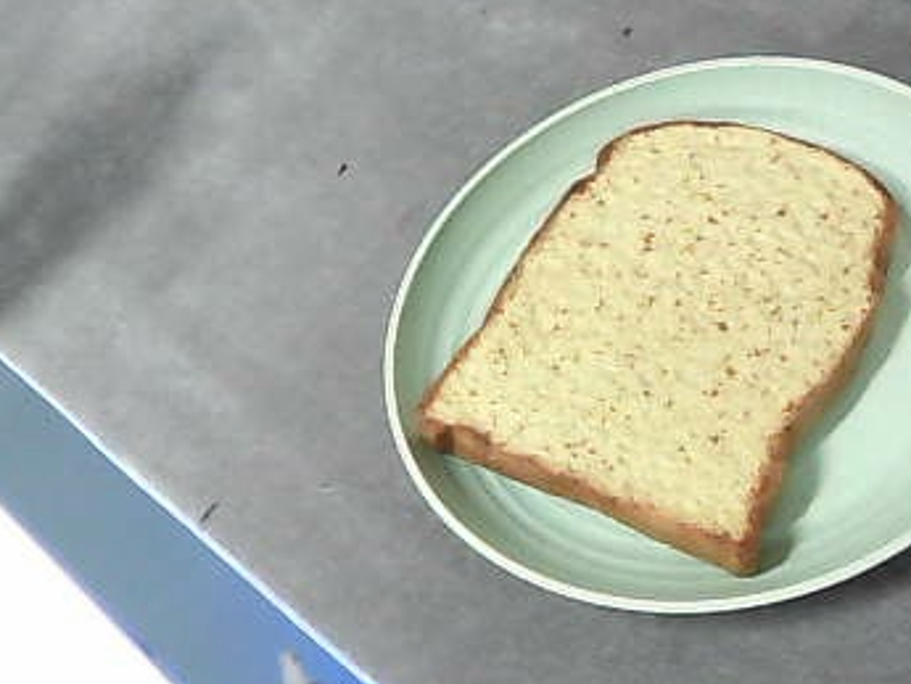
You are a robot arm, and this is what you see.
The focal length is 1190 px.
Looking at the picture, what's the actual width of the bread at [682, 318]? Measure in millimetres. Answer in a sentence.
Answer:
A gripper closing on the bread at [682, 318] needs an opening of about 110 millimetres.
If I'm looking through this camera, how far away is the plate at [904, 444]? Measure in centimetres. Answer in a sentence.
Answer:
The range from the camera to the plate at [904, 444] is 34.8 centimetres.
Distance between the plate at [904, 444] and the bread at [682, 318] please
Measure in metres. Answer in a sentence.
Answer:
Going straight from the plate at [904, 444] to the bread at [682, 318] covers 0.074 metres.
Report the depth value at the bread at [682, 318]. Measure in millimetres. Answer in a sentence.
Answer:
The depth of the bread at [682, 318] is 377 millimetres.
